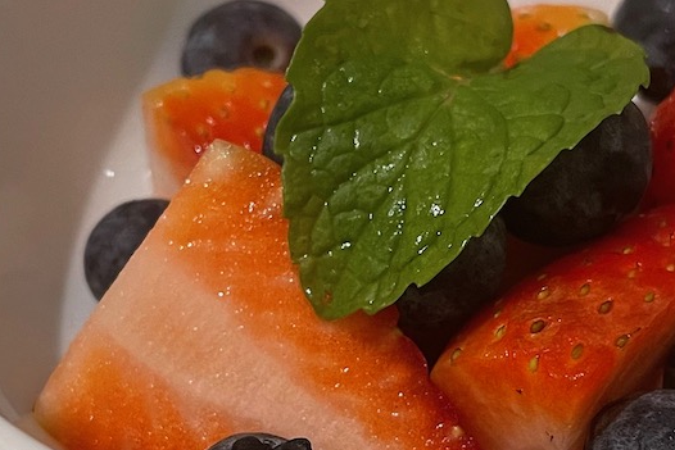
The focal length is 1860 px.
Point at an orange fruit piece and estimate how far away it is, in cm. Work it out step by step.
Position in the image: (204, 118)
Opposite edges: (148, 153), (277, 73)
Apparent span = √((277 − 148)² + (153 − 73)²) = 152 px
Physical span ≈ 1.7 cm
Distance = focal length × physical span / apparent span = 1860 × 1.7 / 152 = 20.8 cm
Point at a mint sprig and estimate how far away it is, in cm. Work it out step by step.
Position in the image: (425, 119)
Opposite edges: (294, 262), (583, 27)
Apparent span = √((583 − 294)² + (262 − 27)²) = 372 px
Physical span ≈ 3.7 cm
Distance = focal length × physical span / apparent span = 1860 × 3.7 / 372 = 18.5 cm
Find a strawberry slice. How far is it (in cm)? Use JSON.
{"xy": [262, 372], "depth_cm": 18.4}
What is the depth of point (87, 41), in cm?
22.1
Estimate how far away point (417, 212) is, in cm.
18.3
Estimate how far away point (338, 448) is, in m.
0.18
